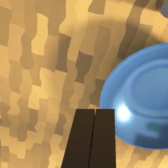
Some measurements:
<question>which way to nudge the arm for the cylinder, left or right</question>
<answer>right</answer>
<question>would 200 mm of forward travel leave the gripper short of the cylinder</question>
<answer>no</answer>
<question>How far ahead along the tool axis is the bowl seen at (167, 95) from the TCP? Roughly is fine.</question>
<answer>132 mm</answer>
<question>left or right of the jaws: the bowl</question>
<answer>right</answer>
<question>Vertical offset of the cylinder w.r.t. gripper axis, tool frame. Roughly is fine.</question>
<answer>59 mm up</answer>
